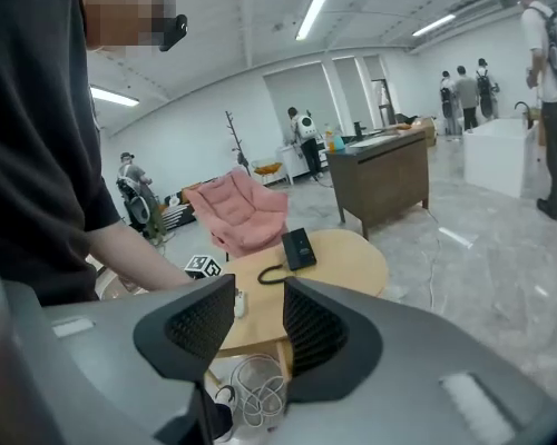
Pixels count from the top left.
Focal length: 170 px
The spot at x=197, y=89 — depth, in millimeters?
about 2641 mm
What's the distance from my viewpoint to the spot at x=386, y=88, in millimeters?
about 3321 mm
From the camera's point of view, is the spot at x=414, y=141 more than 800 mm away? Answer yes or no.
yes
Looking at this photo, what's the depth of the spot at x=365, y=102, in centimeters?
about 338.4 cm
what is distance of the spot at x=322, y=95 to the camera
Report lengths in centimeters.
about 319.3 cm
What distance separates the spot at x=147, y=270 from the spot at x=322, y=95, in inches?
about 172.8 in
